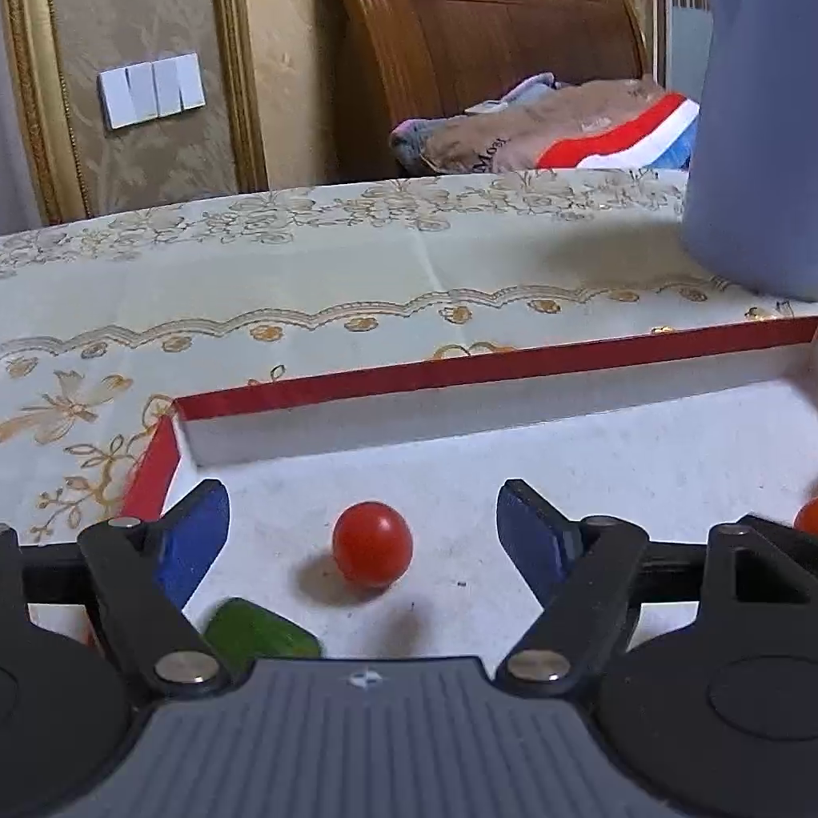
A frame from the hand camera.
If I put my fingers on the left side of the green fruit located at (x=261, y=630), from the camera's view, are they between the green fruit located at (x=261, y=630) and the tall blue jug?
No
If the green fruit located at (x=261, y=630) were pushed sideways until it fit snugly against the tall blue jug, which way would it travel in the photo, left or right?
Right
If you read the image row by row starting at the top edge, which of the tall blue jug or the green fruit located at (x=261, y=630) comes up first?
The tall blue jug
